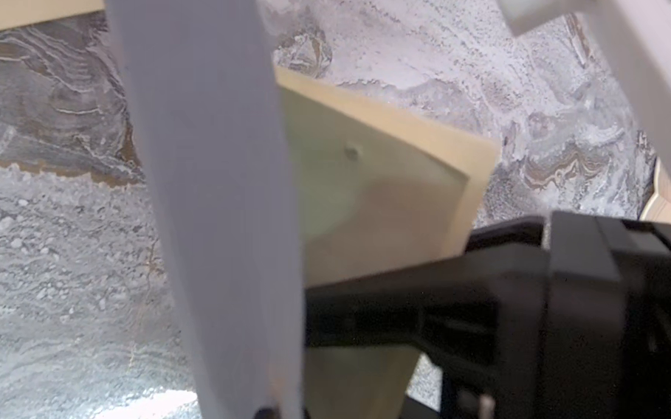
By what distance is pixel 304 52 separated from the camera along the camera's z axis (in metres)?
0.215

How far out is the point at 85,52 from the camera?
166 mm

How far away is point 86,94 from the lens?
16.9 cm

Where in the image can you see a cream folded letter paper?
(376, 189)

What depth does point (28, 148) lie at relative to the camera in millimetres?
162

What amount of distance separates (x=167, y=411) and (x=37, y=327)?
0.064 m

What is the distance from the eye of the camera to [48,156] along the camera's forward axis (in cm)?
16.6

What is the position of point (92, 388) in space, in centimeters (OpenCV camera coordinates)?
(-9.4, 6.4, 19.1)

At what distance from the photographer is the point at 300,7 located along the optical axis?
0.689 feet

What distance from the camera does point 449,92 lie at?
0.267m

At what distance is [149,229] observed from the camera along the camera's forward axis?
0.191m

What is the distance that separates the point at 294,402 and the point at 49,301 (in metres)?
0.127

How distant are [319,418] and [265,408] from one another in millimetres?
20

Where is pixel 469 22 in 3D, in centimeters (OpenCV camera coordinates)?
(7.0, -9.5, 26.7)
